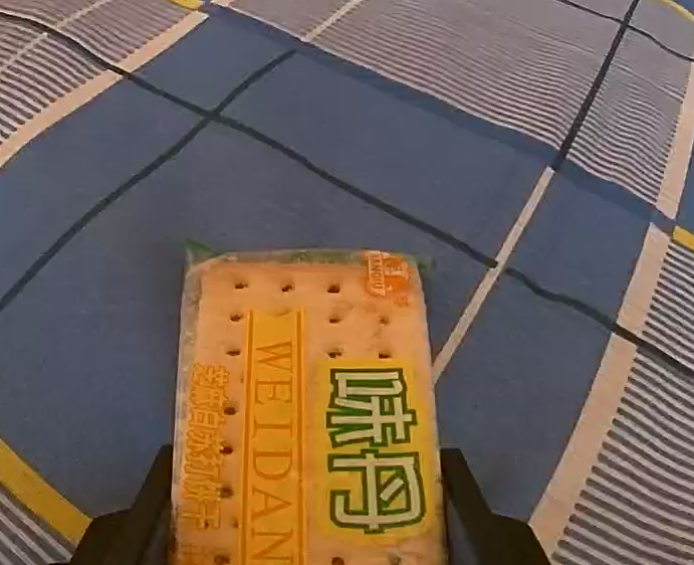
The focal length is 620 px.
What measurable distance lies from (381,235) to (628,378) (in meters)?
0.07

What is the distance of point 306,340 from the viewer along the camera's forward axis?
11.6cm

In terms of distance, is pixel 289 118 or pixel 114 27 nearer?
pixel 289 118

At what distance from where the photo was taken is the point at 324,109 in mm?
182

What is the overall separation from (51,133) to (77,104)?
0.01 meters

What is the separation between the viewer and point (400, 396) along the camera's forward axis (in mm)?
110

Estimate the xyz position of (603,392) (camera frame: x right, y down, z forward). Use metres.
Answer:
(0.060, 0.025, 0.135)

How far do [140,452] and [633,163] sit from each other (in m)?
0.17

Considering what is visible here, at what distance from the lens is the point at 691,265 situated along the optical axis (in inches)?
6.28

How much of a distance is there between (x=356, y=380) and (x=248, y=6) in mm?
162

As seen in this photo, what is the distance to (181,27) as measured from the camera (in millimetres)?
203

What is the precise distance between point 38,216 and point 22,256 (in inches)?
0.54

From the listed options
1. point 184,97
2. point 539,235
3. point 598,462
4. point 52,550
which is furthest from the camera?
point 184,97

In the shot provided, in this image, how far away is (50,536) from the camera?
10.3 centimetres

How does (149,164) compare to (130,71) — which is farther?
(130,71)

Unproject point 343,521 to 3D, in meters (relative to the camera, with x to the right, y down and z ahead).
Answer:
(0.000, 0.039, 0.096)

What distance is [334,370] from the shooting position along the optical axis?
0.370 feet

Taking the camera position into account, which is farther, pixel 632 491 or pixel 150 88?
pixel 150 88

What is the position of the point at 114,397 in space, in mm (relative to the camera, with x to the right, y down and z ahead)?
(-49, 24, 122)

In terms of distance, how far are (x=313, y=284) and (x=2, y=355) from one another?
2.88 inches

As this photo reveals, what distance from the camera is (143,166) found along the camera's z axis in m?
0.16

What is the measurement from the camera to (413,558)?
9.3cm

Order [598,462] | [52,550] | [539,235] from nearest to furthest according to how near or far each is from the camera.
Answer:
[52,550] → [598,462] → [539,235]
